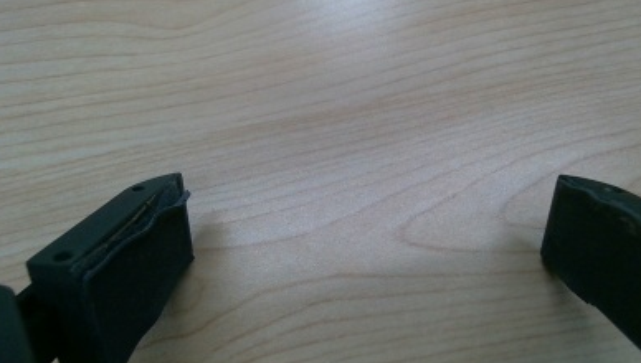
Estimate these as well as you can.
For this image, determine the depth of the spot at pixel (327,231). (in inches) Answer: Estimated at 3.9 in.
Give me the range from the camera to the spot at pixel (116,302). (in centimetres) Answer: It's roughly 6.2 cm from the lens.
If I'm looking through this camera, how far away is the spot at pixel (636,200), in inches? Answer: Estimated at 2.6 in.
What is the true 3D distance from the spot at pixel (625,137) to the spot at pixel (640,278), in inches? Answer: The distance is about 2.7 in.
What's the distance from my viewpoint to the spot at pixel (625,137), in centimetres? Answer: Roughly 10.9 cm from the viewpoint.
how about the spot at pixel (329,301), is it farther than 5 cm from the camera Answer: yes
